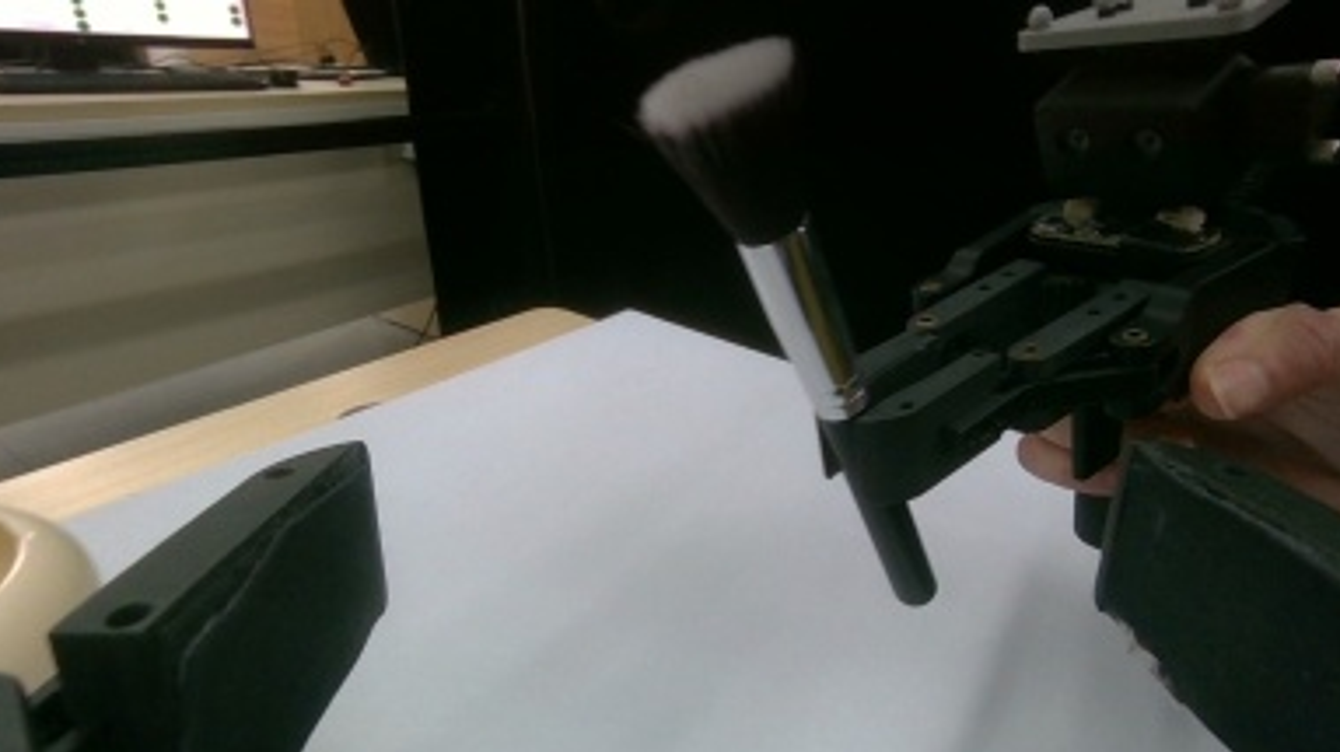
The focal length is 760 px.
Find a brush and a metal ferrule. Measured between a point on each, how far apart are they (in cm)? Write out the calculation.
Brush: pixel (718, 113), depth: about 12.1 cm
Metal ferrule: pixel (788, 271), depth: about 14.2 cm
Offset in the image plane: about 2.6 cm
Depth offset = 14.2 - 12.1 = 2.1 cm
Straight-line distance = sqrt(offset in the image plane^2 + depth offset^2) = sqrt(2.6^2 + 2.1^2) = 3.3 cm
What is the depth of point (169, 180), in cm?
134.7
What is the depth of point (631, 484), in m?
0.424
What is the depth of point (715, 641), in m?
0.320
